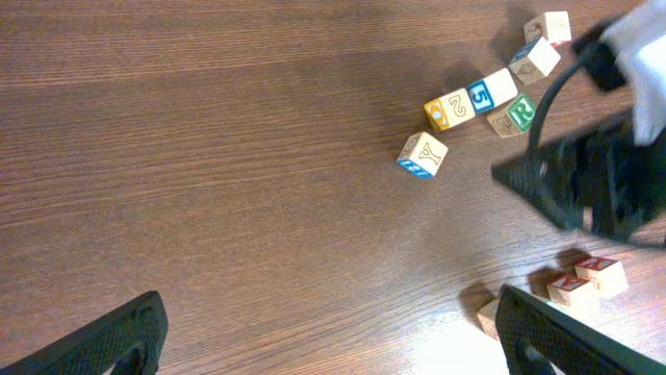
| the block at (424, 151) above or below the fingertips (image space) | above |
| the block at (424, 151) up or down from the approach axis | down |
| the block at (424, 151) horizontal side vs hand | right |
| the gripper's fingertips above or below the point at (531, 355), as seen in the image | above |
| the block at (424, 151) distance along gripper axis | 22.2cm |
